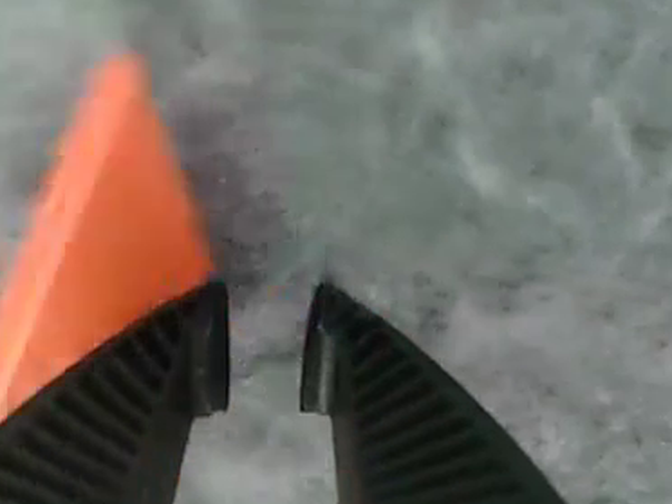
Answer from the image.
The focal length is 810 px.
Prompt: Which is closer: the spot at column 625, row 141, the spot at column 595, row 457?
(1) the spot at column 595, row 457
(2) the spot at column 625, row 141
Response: 2

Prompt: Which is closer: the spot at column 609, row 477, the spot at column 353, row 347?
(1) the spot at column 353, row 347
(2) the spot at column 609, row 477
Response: 1

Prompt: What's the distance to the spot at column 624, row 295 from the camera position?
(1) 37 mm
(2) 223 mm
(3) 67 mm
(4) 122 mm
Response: 4

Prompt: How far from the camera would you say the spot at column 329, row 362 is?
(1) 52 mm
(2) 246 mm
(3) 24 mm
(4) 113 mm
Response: 4

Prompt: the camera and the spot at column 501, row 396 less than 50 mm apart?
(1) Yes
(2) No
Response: 2

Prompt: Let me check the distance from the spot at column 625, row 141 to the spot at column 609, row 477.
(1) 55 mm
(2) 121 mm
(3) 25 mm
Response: 1

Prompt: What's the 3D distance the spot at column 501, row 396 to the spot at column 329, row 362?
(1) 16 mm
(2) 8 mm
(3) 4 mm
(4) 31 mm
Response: 4

